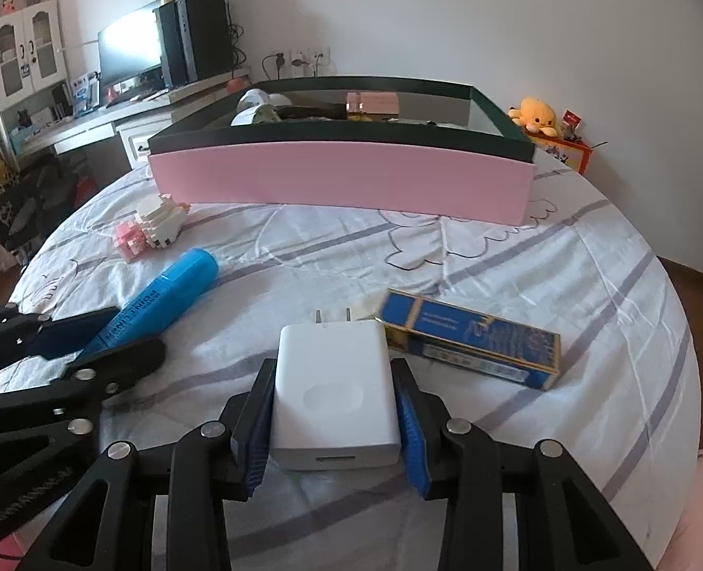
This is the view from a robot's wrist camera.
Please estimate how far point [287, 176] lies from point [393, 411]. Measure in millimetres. Roughly 167 millimetres
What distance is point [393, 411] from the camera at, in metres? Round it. Roughly 0.09 metres
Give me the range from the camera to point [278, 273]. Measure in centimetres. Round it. Roughly 16 centimetres
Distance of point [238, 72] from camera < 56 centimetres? No
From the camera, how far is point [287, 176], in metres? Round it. Roughly 0.20 metres
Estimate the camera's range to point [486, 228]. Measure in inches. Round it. Roughly 8 inches
